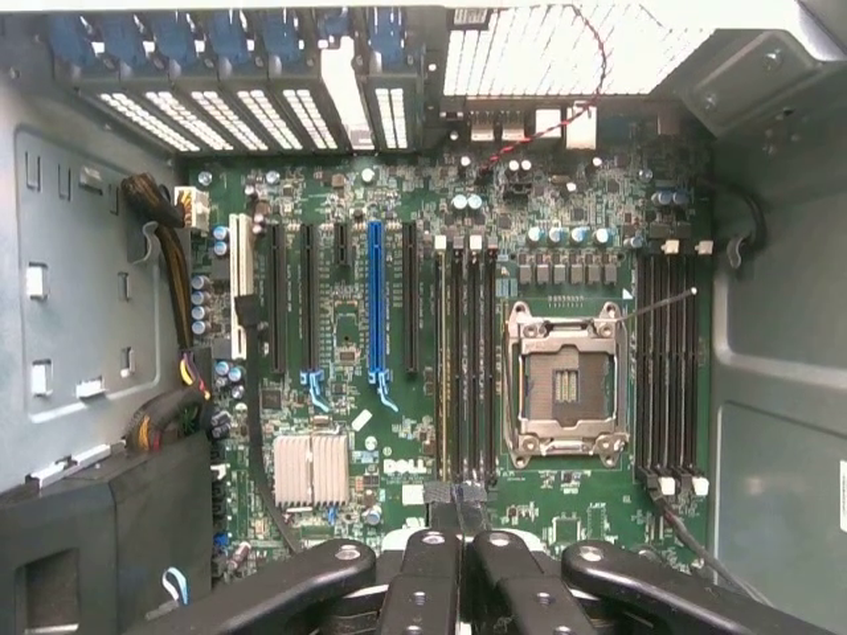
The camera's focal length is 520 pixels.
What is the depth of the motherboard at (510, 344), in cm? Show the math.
Real span: about 31.0 cm
Endpoints: (211, 348), (709, 342)
Span in the image = sqrt((709 - 211)^2 + (348 - 342)^2) = 498 px
Distance from the camera = focal length * real span / span in the image = 520 * 31.0 / 498 = 32.4 cm
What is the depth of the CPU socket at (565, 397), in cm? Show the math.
Real span: about 8.5 cm
Endpoints: (565, 318), (565, 455)
Span in the image = 455 - 318 = 137 px
Distance from the camera = focal length * real span / span in the image = 520 * 8.5 / 137 = 32.3 cm
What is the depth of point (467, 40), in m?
0.218
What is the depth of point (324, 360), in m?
0.325
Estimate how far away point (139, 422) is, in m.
0.255
